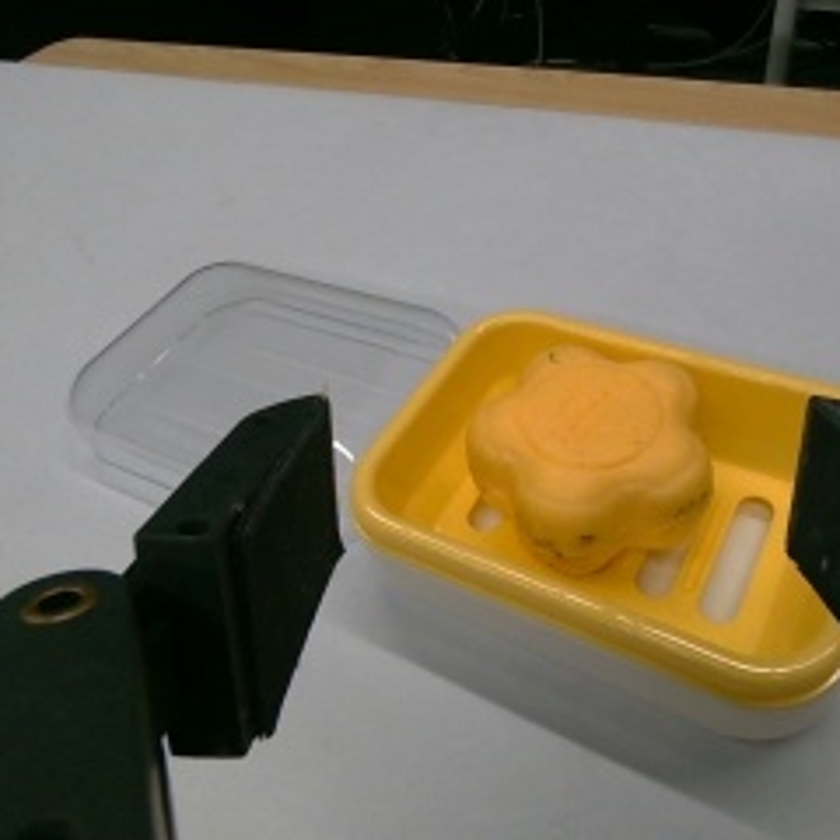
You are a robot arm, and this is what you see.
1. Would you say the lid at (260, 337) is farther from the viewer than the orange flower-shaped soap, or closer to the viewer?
farther
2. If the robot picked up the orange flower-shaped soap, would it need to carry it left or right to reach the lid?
left
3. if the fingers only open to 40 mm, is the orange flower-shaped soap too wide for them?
yes
